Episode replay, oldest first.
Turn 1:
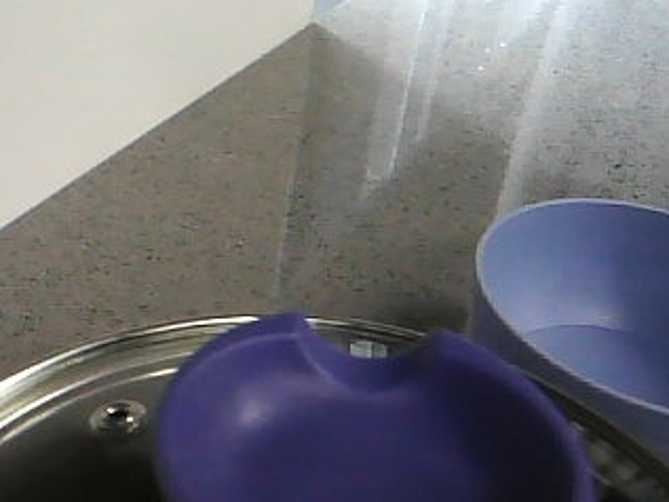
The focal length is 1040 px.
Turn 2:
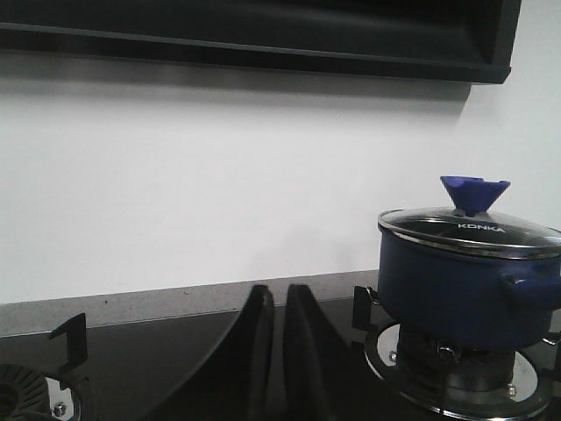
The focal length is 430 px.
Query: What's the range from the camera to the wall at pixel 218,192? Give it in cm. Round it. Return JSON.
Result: {"value_cm": 61}
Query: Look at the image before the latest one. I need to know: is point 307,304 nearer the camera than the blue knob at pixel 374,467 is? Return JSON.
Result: {"value": false}
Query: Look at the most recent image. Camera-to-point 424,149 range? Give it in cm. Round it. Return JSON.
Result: {"value_cm": 70}
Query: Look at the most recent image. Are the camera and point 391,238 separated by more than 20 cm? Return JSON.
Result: {"value": true}
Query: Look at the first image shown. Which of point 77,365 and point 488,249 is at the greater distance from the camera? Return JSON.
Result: {"value": "point 488,249"}
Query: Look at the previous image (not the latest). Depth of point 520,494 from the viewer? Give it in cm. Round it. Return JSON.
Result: {"value_cm": 15}
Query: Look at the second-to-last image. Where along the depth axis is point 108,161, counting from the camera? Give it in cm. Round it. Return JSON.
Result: {"value_cm": 58}
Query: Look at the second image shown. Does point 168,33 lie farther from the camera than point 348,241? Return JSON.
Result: {"value": false}
